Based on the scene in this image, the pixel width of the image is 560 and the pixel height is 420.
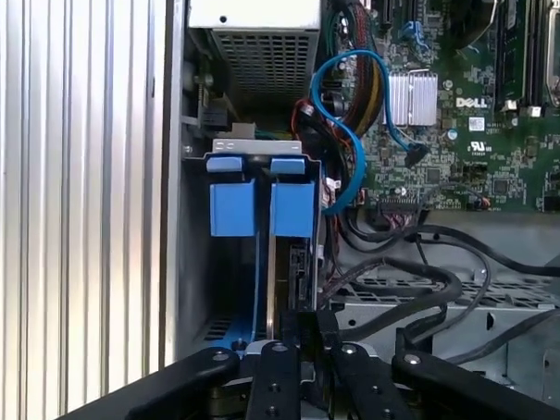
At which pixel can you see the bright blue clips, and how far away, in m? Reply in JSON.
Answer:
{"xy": [231, 206], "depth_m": 0.181}

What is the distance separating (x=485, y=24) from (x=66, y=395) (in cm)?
47.1

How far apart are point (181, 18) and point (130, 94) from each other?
19.4 centimetres

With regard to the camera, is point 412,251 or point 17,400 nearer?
point 412,251

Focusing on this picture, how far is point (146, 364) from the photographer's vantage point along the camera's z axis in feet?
1.127

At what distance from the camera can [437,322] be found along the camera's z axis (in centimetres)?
23.4

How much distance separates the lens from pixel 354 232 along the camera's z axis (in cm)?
31.1

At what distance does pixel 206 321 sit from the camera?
0.803 feet

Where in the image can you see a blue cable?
[358, 160]

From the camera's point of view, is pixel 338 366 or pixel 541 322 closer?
pixel 338 366

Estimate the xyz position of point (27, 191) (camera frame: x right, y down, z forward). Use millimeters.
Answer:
(-239, -18, 341)

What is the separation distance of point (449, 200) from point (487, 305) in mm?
102

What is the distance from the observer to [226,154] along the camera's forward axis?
182mm

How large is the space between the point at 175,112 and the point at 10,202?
27.2 centimetres

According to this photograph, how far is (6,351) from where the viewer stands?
345 mm

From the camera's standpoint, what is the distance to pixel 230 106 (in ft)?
0.770

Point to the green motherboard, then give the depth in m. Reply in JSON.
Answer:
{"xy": [499, 143], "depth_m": 0.309}

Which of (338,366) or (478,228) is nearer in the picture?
(338,366)

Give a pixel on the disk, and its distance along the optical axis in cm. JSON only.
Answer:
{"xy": [292, 263], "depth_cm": 18.6}

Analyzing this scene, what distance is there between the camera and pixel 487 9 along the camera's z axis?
0.792 ft

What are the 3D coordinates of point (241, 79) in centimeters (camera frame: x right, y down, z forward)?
(-2.5, -8.4, 23.6)
